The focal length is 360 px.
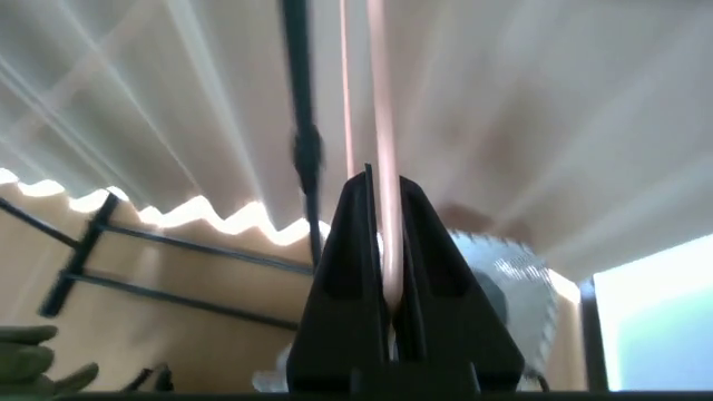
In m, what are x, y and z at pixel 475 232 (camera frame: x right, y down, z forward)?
(0.292, 0.076, 0.904)

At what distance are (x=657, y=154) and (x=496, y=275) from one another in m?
0.384

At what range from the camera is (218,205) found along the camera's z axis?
3.355 ft

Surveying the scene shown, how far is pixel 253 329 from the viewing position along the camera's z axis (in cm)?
101.6

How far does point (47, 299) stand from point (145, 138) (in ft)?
2.041

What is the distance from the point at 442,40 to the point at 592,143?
290 millimetres

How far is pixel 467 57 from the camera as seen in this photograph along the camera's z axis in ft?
1.389

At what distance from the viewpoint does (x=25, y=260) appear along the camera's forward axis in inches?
41.52

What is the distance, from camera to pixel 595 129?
19.70 inches

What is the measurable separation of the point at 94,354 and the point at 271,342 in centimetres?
47.4

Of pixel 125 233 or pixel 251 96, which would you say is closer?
pixel 251 96

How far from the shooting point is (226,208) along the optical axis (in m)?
1.045

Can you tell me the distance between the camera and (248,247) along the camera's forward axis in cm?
110.4

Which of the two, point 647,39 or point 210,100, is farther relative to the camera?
point 210,100

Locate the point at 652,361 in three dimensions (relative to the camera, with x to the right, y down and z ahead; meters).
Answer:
(0.707, 0.384, 0.870)

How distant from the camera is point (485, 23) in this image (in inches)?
15.15

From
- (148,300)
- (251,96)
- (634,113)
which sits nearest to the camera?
(634,113)

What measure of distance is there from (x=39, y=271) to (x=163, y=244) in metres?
0.351

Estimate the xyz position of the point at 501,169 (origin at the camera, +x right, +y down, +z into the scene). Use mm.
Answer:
(248, -55, 626)

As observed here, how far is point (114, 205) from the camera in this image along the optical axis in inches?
44.69

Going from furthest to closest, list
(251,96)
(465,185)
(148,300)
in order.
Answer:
1. (148,300)
2. (465,185)
3. (251,96)

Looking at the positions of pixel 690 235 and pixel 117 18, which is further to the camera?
pixel 690 235

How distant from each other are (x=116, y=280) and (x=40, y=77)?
637 mm
